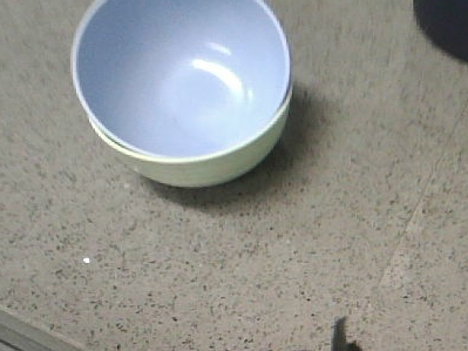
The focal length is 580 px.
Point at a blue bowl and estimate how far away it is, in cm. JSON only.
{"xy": [182, 54], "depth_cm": 40.8}
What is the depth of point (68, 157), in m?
0.422
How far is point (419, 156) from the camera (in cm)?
41.1
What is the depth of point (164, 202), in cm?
39.6
